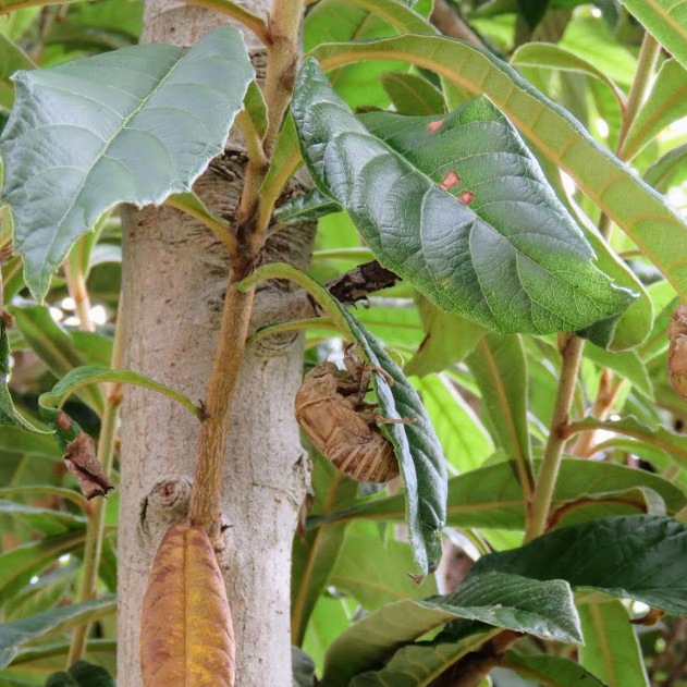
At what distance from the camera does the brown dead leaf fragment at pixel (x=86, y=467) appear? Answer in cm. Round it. 36 cm
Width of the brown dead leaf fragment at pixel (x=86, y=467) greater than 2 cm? no
